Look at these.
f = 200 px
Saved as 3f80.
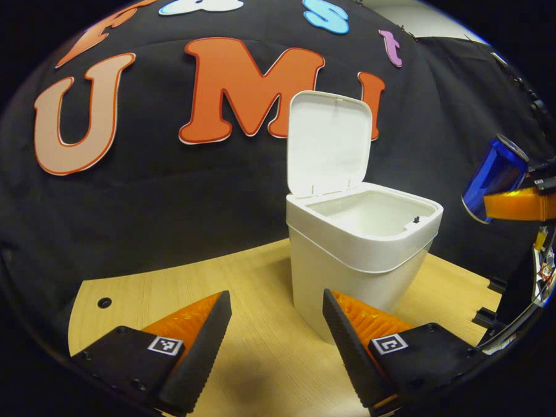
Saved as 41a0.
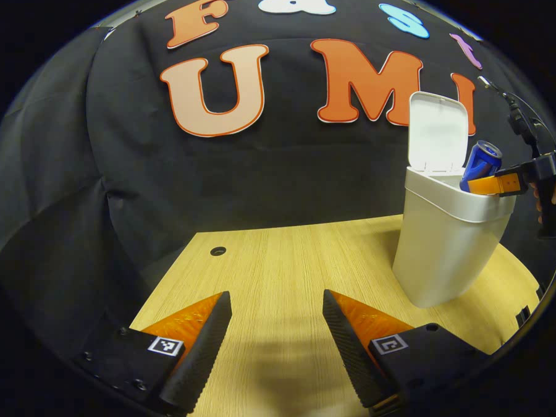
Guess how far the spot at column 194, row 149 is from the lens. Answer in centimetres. 49.2cm.
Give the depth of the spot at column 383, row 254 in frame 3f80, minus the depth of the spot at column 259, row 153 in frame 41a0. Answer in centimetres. -33.9cm.
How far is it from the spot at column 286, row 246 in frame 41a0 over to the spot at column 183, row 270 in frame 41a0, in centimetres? 32.0cm.
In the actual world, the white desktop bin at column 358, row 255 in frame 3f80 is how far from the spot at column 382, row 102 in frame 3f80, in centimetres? 69.8cm.
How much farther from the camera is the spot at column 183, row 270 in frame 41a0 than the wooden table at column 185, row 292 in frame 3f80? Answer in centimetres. 8.5cm.
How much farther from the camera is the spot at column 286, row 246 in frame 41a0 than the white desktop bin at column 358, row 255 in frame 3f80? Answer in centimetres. 39.4cm.
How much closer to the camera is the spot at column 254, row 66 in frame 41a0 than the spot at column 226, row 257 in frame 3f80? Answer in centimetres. 20.9cm.
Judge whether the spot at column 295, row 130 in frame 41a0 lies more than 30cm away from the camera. Yes.
